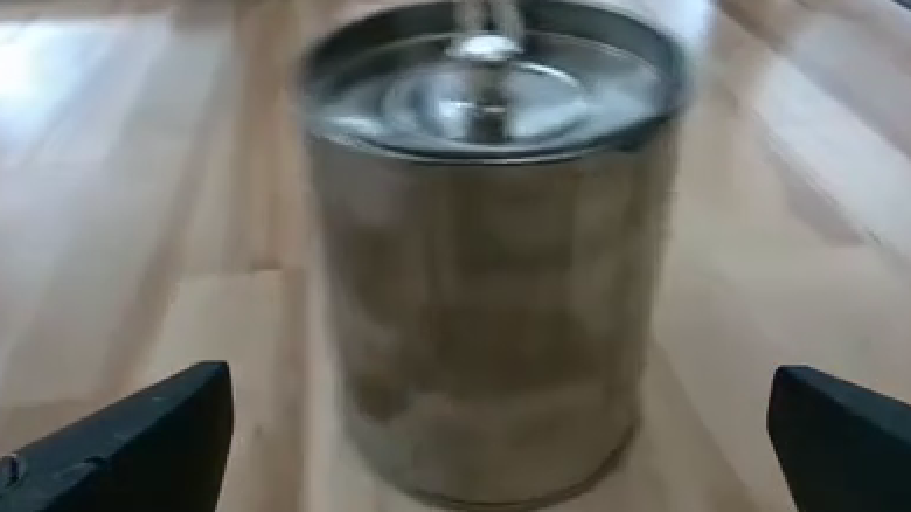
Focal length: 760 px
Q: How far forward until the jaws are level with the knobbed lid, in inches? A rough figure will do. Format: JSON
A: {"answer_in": 2}
